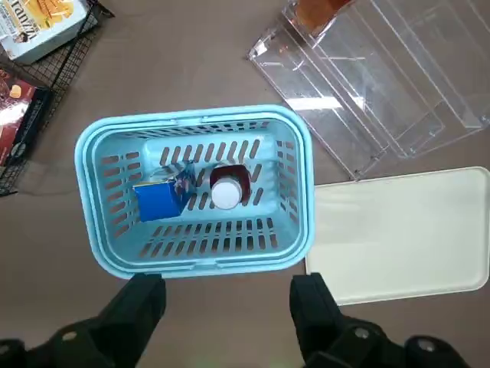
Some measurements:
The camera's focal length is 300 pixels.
Side to side, the width of the basket seen at (266, 234) is about 31.9 centimetres.
The distance from the camera to the basket seen at (266, 234) is 50.5 centimetres.
